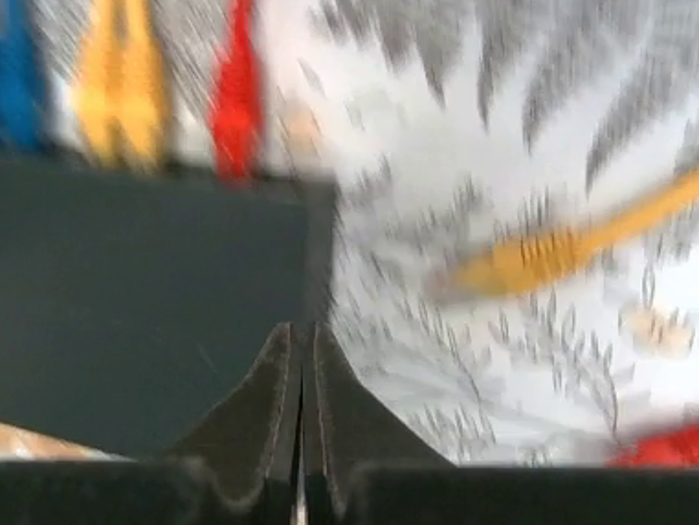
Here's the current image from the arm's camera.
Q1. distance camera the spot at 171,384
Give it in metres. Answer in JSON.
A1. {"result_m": 0.219}

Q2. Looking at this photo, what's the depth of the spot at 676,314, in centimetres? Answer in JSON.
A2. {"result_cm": 19.0}

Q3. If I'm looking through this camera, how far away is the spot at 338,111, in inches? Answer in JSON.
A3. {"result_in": 7.7}

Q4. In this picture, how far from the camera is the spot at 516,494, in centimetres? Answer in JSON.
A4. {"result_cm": 3.4}

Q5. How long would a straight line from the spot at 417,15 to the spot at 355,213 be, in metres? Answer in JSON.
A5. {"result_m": 0.057}

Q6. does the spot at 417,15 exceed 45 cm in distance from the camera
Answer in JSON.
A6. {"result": false}

